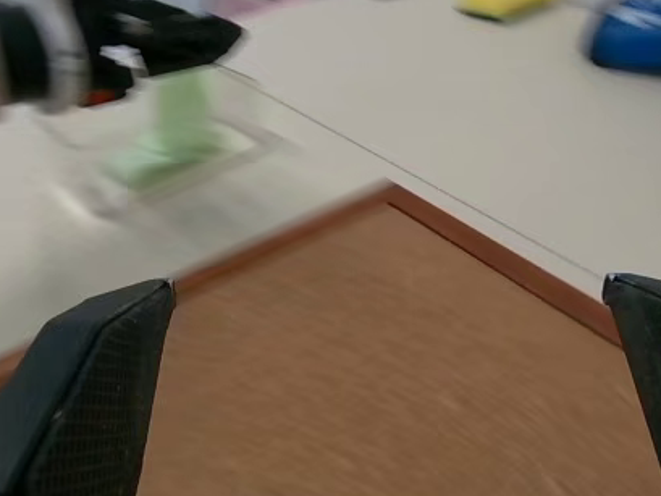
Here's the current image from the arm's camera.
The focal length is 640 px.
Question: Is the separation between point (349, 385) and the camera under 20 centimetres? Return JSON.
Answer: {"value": false}

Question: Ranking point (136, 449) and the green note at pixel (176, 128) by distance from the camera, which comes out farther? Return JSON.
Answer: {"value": "green note at pixel (176, 128)"}

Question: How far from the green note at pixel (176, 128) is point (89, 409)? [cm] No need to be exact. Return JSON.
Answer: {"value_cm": 45}

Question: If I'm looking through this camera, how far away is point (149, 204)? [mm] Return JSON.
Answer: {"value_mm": 451}

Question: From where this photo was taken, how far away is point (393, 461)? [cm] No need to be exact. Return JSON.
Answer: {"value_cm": 26}

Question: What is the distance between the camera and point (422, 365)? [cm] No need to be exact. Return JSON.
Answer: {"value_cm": 30}

